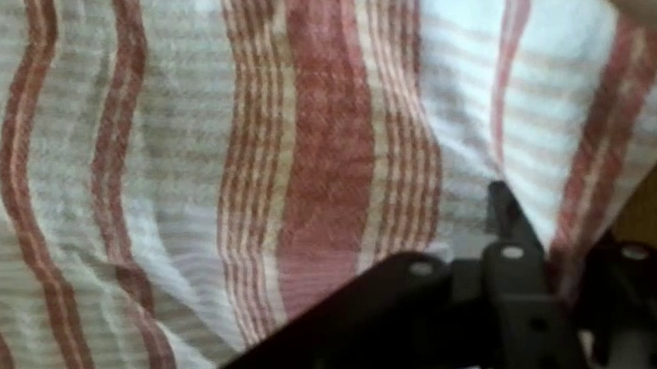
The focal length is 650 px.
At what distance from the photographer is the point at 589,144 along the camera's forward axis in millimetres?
120

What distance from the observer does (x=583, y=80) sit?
0.378 feet

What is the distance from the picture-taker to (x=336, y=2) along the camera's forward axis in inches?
6.51

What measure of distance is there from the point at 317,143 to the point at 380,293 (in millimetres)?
71

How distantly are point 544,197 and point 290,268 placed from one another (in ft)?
0.271

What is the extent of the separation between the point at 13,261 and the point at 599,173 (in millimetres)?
177

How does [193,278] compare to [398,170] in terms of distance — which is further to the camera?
[193,278]

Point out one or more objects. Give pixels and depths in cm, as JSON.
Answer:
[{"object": "towel", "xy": [323, 104], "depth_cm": 17.5}]

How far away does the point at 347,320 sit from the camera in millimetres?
107

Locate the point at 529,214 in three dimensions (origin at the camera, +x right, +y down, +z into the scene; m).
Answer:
(0.043, 0.007, 0.136)

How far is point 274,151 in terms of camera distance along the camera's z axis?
182 mm

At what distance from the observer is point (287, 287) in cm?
18.9

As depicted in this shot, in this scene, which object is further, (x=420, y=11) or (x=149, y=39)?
(x=149, y=39)

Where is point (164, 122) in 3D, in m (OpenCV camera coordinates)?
(-0.046, -0.018, 0.192)

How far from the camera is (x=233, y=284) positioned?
19.5cm

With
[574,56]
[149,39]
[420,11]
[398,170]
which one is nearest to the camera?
[574,56]

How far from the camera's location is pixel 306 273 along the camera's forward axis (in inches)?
7.32

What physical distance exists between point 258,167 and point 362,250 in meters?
0.037
